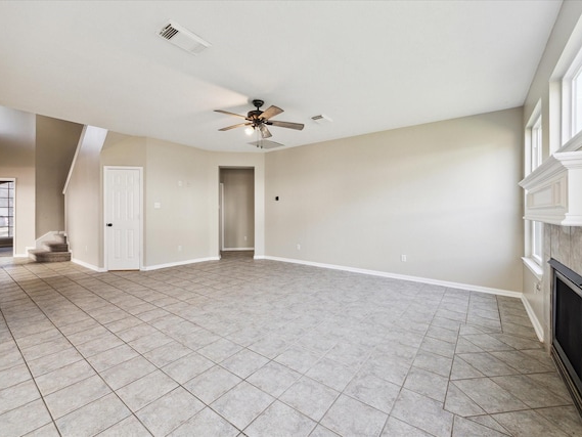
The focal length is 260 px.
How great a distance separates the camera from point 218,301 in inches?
140

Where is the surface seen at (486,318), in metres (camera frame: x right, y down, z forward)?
(2.26, 1.16, 3.08)

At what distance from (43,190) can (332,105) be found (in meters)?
8.42

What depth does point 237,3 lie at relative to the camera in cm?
191

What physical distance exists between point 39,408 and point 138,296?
224 cm

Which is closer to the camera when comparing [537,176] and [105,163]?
[537,176]

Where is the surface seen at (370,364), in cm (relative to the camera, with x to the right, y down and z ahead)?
(64, 118, 212)

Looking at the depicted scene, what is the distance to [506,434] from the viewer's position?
1478 millimetres

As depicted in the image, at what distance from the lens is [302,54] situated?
8.36 feet

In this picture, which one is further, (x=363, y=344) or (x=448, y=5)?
(x=363, y=344)

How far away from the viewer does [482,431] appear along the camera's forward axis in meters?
1.50

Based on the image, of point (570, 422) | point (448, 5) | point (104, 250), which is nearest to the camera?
point (570, 422)

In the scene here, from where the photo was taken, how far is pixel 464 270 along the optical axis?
13.8 ft

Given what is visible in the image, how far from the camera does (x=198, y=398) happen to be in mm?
1697

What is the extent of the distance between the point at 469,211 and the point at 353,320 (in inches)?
108

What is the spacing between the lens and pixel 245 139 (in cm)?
548

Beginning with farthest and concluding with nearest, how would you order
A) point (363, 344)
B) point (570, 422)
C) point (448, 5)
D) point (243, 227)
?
point (243, 227) → point (363, 344) → point (448, 5) → point (570, 422)

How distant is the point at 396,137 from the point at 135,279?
5.36 m

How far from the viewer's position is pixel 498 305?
3508 mm

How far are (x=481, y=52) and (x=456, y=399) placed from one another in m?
2.99

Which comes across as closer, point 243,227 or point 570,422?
point 570,422

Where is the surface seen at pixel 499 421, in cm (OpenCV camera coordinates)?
(123, 120, 157)

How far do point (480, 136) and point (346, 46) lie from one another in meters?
2.92
